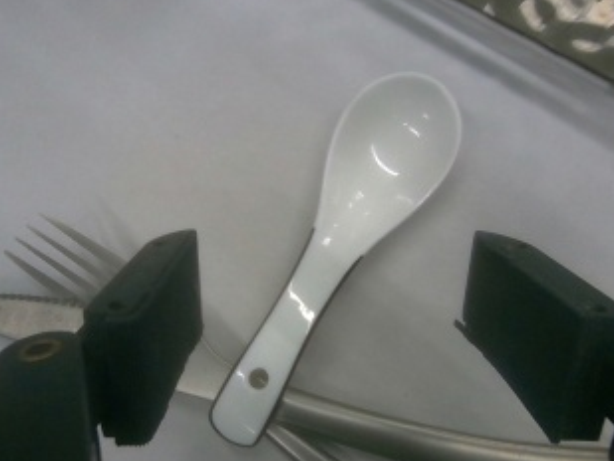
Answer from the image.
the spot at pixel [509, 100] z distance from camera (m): 0.17
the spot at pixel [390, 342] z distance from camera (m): 0.15
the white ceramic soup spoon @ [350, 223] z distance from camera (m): 0.14
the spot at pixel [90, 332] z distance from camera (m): 0.06
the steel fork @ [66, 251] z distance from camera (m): 0.16
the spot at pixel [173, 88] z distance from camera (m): 0.18
